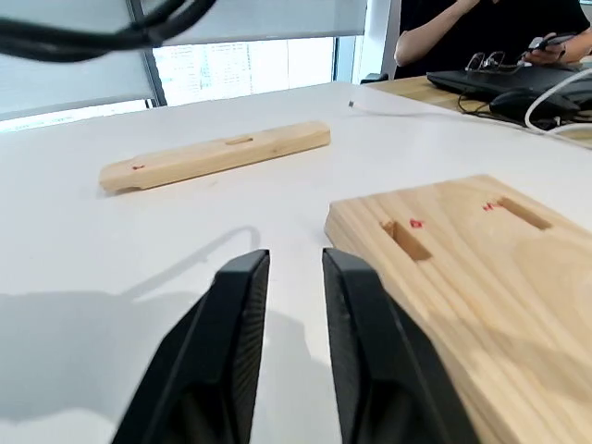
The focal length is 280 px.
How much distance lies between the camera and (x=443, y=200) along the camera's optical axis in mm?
197

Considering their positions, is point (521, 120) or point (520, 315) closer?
point (520, 315)

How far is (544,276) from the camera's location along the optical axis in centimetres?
14.2

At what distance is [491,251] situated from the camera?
0.157m

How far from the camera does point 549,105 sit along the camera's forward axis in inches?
15.91

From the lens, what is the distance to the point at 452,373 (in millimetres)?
110

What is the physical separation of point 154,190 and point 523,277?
0.948 feet

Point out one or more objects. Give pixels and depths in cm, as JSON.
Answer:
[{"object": "seat board", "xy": [463, 268], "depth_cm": 14.6}]

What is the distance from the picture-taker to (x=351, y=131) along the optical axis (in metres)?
0.388

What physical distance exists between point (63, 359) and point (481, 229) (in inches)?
9.48

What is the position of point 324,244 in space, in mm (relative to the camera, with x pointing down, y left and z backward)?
(5, -21, -207)

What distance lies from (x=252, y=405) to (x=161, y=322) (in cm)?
10.3

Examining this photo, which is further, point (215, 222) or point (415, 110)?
point (415, 110)

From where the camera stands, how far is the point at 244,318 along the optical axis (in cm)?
6.6

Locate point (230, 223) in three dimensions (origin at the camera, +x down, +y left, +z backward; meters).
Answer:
(-0.012, 0.052, -0.227)

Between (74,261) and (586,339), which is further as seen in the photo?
(74,261)

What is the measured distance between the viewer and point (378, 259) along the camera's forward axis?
152mm

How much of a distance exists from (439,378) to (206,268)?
16.0 cm
